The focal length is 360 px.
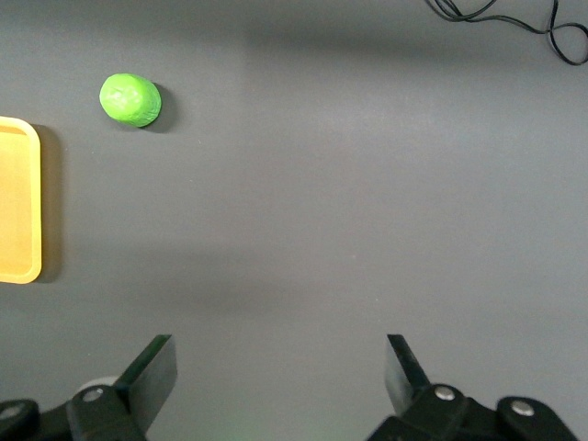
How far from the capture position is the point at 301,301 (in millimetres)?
605

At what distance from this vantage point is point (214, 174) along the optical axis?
569 mm

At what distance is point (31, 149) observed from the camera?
0.539 m

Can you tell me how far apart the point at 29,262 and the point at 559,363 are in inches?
36.68

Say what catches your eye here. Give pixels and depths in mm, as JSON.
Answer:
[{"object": "apple", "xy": [130, 99], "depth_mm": 487}]

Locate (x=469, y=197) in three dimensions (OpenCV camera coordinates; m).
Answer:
(0.277, -0.039, 0.569)

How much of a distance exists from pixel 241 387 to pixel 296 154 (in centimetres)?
42.2

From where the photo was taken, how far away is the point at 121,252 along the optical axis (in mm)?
595

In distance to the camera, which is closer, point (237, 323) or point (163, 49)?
point (163, 49)

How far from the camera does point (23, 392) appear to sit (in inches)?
25.37

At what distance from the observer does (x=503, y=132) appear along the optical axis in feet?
1.803

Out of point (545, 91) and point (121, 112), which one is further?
point (545, 91)

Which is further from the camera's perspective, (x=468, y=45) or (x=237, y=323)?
(x=237, y=323)

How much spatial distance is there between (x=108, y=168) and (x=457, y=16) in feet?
1.919

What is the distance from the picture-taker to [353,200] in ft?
1.879

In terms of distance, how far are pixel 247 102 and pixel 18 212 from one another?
42.2 centimetres

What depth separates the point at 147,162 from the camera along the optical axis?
0.567m

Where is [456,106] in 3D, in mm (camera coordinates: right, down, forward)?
(246, -178, 544)
